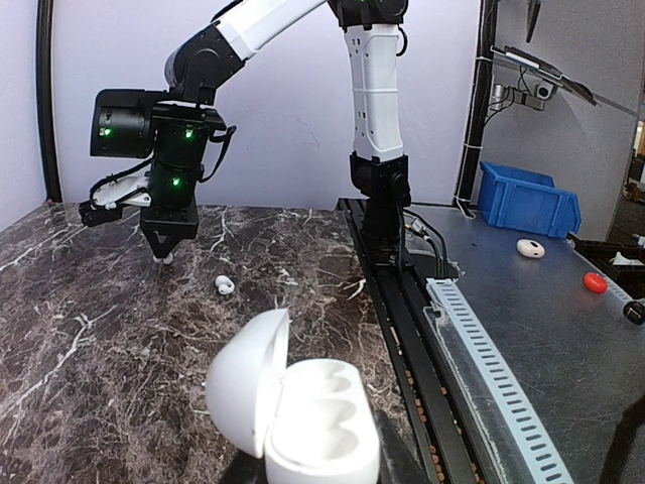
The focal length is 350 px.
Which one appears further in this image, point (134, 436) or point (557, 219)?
point (557, 219)

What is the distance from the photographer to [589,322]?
375 mm

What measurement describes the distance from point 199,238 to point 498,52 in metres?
0.705

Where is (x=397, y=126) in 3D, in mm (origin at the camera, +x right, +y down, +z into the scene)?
(117, -164, 457)

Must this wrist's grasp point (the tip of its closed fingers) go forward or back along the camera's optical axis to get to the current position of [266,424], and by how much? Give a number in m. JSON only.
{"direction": "back", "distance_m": 0.029}

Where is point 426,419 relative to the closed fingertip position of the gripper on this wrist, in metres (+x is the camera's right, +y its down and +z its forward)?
(0.094, 0.098, 0.168)

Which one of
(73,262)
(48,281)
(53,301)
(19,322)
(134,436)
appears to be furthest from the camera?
(73,262)

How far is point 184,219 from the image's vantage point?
36.9 centimetres

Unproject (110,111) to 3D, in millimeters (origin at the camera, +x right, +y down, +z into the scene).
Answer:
(-193, -125, 272)

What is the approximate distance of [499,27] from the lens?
643mm

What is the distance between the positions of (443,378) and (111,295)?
392mm

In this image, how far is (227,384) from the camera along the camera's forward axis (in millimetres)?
64

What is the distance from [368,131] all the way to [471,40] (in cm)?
43.4

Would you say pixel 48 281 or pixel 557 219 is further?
pixel 557 219

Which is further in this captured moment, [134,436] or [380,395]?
[380,395]

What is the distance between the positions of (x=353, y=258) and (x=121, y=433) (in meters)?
0.387

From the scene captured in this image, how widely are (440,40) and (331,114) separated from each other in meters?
0.298

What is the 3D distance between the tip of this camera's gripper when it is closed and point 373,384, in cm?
22.1

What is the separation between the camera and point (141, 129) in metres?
0.291

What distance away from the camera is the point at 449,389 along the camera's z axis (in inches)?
11.34

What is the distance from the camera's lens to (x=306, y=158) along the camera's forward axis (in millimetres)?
726

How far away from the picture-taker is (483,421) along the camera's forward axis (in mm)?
247

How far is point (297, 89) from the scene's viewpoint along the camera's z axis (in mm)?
662

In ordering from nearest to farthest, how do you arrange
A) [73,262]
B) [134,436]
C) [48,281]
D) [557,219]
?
1. [134,436]
2. [48,281]
3. [73,262]
4. [557,219]

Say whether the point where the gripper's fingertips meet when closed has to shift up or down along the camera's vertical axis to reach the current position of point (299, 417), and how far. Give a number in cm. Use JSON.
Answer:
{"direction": "up", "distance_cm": 1.7}

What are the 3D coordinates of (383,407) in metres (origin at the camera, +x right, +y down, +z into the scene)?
(0.059, 0.141, 0.270)

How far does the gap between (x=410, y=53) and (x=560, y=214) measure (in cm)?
48.0
